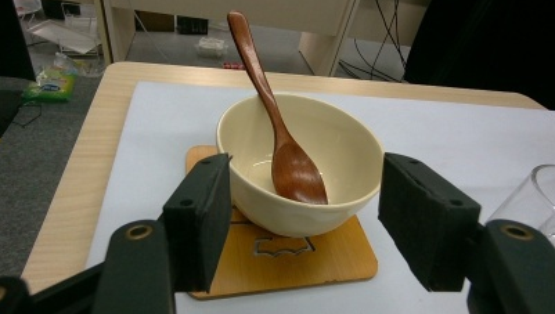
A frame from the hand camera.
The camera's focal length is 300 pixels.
From the camera, how far is the brown wooden spoon located at (287, 159)? A rough figure will do.
23 centimeters
How long would a straight line from the brown wooden spoon located at (287, 159) to the wooden coaster located at (314, 255) be? A rough figure will do.
7 centimeters
What distance is the cream bowl located at (342, 154) from the camera at? A rough figure will do.
25 centimeters
point (439, 89) or the wooden coaster located at (314, 255) nearer to camera
the wooden coaster located at (314, 255)
